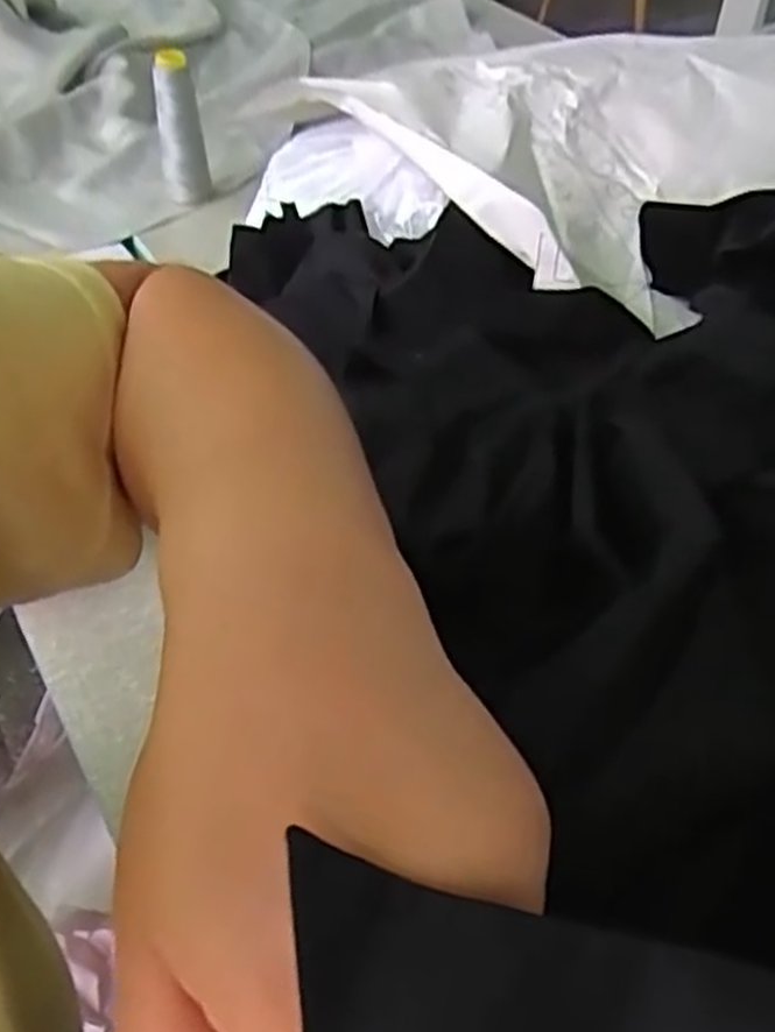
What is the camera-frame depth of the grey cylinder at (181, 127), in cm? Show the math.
Edges: (164, 47), (192, 206)
Physical size parallel to the image plane ≈ 13.3 cm
Size in pixels = √((192 - 164)² + (206 - 47)²) = 161 px
Focal length ≈ 910 px
Depth = focal length · physical size / size in pixels = 910 · 13.3 / 161 = 75.2 cm
